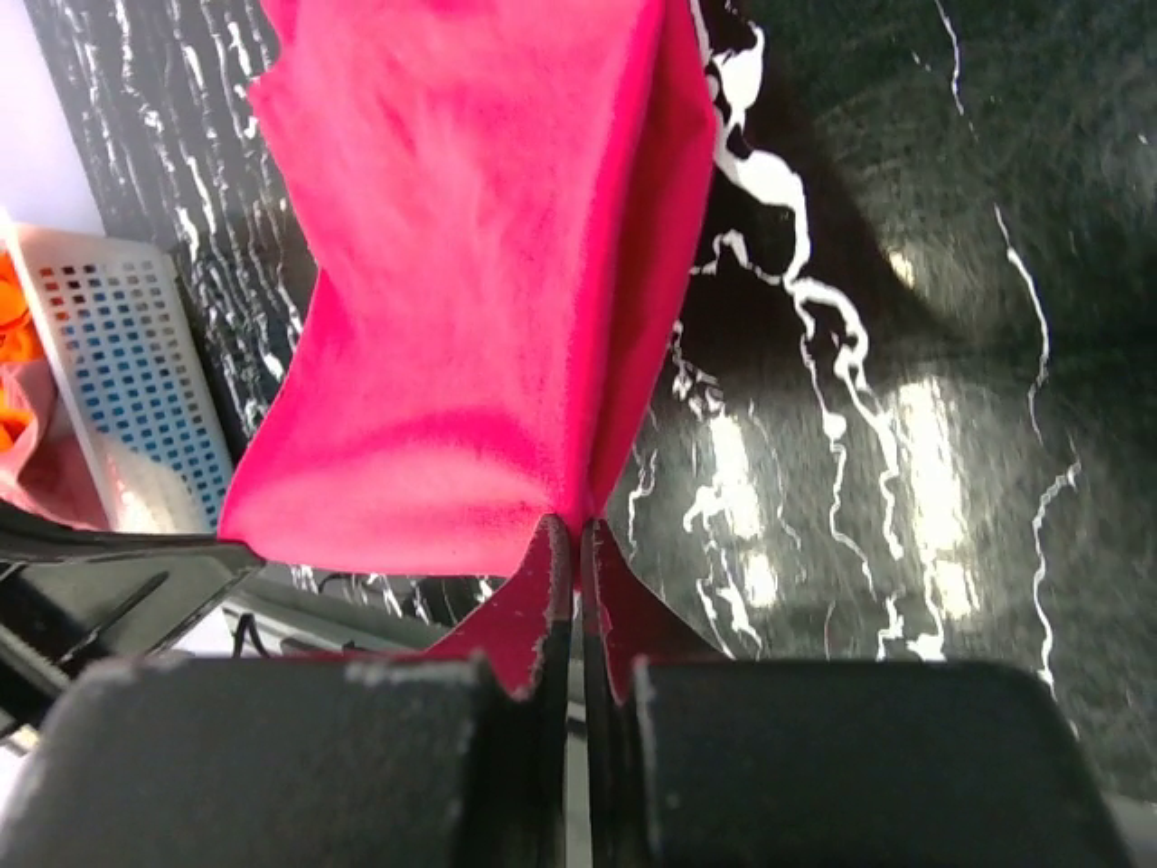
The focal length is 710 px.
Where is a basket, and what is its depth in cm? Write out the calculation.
Position in the image: (105, 308)
Edge pixels: (61, 393), (191, 346)
Apparent span = sqrt((191 - 61)^2 + (393 - 346)^2) = 138 px
Real span ≈ 10.4 cm
Distance from the camera = focal length * real span / apparent span = 710 * 10.4 / 138 = 53.5 cm
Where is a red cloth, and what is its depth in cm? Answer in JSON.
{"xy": [496, 161], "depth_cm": 22.4}
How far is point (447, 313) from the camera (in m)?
0.252
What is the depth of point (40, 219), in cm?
69.8
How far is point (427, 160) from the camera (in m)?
0.251
